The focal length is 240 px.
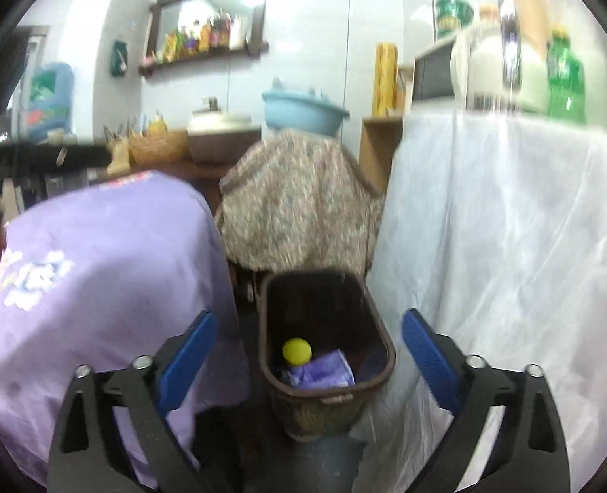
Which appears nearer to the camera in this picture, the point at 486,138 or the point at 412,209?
the point at 486,138

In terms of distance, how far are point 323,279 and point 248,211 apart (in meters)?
0.410

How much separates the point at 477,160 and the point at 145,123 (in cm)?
153.4

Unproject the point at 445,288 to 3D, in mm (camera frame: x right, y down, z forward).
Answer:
(187, 56, 278)

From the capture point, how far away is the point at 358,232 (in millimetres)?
854

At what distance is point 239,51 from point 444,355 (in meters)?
1.342

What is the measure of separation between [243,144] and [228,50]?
633mm

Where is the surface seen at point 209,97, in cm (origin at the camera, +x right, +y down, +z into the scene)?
(-49.7, -78.5, 103.8)

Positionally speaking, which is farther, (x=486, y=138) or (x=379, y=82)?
(x=379, y=82)

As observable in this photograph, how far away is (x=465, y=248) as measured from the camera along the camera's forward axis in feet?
0.812

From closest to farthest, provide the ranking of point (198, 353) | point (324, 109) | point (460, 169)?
point (198, 353) < point (460, 169) < point (324, 109)

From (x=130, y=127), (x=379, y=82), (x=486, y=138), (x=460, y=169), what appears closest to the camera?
(x=486, y=138)

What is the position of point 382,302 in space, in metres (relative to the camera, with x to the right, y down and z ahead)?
(0.175, 0.124, 0.508)

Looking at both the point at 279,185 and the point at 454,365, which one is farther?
the point at 279,185

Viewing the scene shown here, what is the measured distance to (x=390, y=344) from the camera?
34.6 centimetres

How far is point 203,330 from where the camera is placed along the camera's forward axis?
0.325ft

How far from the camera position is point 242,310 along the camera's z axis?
112.2cm

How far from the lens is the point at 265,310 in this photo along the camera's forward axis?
0.419 m

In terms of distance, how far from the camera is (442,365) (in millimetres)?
72

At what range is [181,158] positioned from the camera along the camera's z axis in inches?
33.53

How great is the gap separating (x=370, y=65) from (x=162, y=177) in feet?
3.560

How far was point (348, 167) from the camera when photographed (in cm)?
78.2

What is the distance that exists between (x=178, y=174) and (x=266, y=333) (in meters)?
0.681
